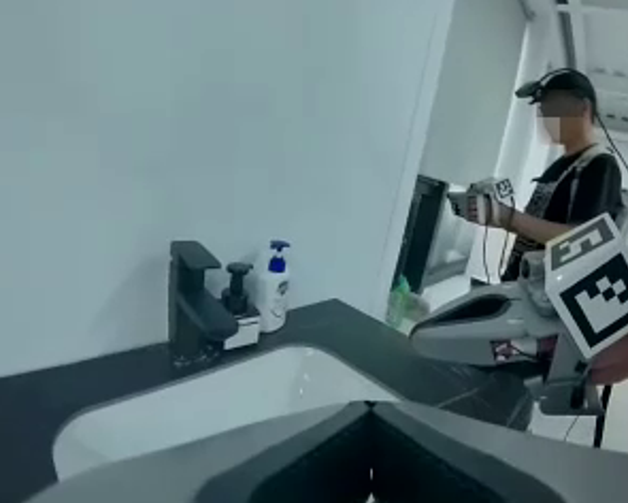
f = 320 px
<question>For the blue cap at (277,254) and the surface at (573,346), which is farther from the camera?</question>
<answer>the blue cap at (277,254)</answer>
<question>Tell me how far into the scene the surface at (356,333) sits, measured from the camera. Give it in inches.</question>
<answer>26 in</answer>
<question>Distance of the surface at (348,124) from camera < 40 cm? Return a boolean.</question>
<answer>false</answer>
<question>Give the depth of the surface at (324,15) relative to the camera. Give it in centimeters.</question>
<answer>54 cm</answer>
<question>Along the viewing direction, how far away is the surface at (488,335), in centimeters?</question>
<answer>23 cm</answer>
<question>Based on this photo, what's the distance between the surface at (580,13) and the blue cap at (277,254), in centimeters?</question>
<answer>269 cm</answer>
